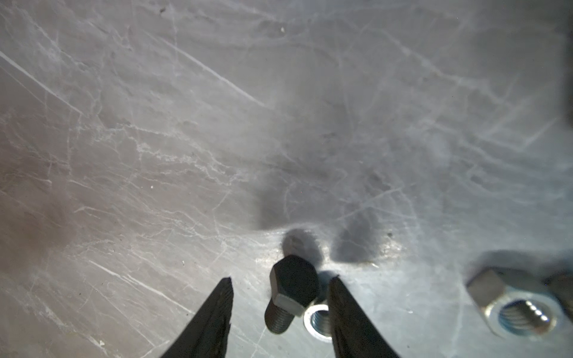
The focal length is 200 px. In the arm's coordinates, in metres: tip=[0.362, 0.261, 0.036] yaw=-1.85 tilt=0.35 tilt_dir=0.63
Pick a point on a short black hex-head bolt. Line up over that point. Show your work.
Short black hex-head bolt: pixel (295, 286)
Where the gripper would land: (282, 287)
Offset right in the image ≈ 0.005 m
Offset up in the image ≈ -0.001 m
Image right, in the arm's axes = (cos(yaw), sin(yaw)) = (cos(-1.85), sin(-1.85)) = (-0.276, -0.961)
Image up, in the arm's axes = (-sin(yaw), cos(yaw)) = (0.961, -0.276)
Move = offset right × image right + offset up × image up = 0.005 × (-0.276, -0.961) + (-0.001) × (0.961, -0.276) = (-0.002, -0.005) m
Goal = tip + move = (0.362, 0.261) + (-0.002, -0.005) = (0.360, 0.256) m
Length of the move = √((-0.002)² + (-0.005)²) = 0.005 m
Lined up to begin with (within 0.02 m)? 0.005 < 0.02, so yes
